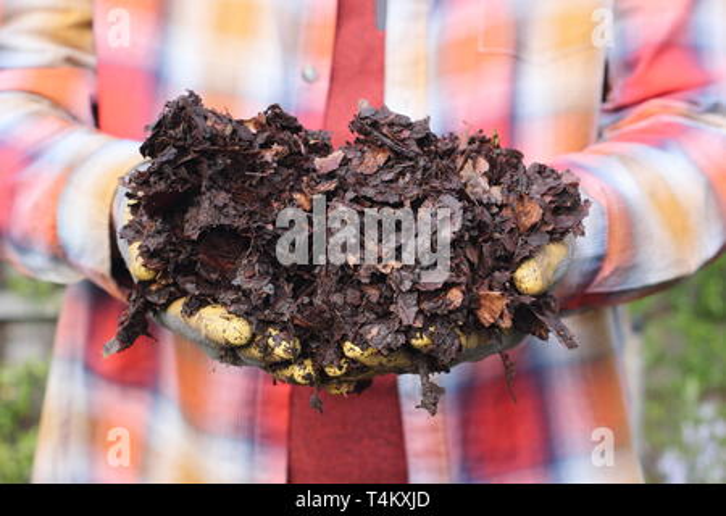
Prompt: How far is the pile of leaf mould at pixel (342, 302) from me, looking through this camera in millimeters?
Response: 724 millimetres

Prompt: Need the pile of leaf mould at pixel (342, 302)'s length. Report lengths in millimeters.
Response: 250 millimetres

